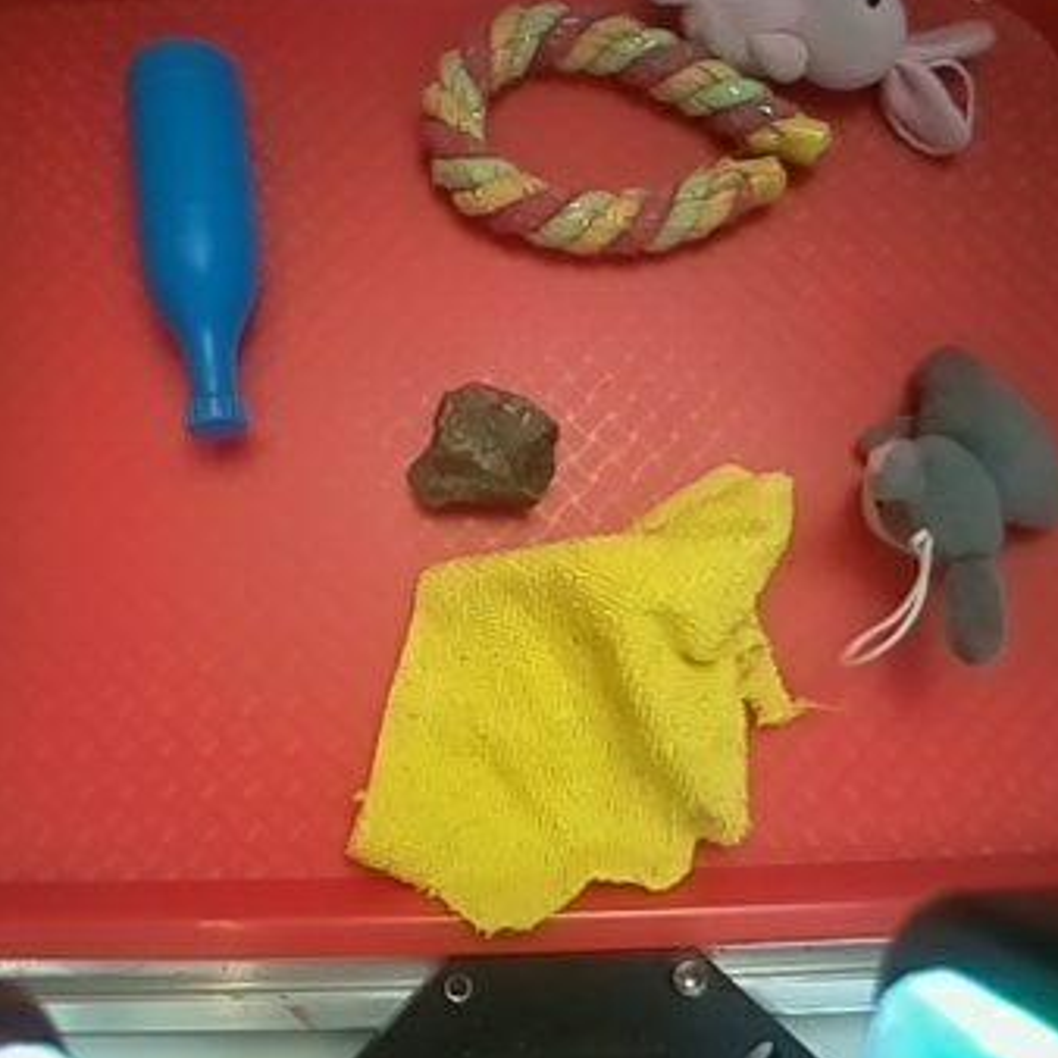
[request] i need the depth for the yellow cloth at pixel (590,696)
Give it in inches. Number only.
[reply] 10.9
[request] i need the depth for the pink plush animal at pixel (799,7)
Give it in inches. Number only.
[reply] 11.7
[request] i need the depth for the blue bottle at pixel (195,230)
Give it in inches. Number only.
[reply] 10.9
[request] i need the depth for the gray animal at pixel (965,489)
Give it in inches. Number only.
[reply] 10.4
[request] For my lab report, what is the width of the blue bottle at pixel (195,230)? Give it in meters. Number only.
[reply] 0.033
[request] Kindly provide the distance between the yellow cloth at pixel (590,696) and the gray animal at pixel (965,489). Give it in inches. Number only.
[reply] 4.4
